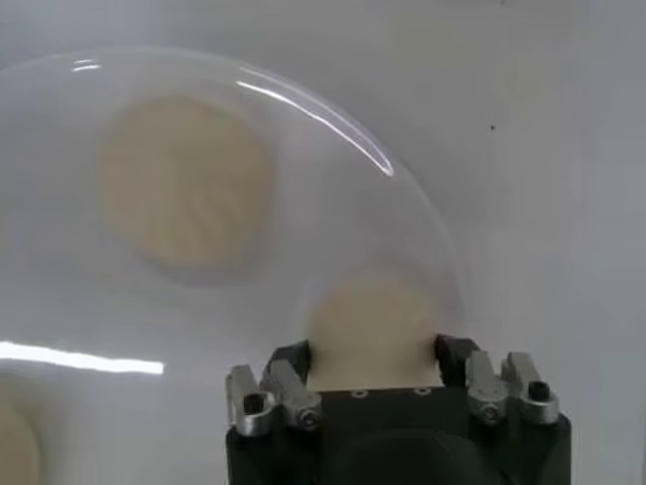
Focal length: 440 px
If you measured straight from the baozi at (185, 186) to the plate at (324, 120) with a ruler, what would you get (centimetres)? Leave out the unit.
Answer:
8.7
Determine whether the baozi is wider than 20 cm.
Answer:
no
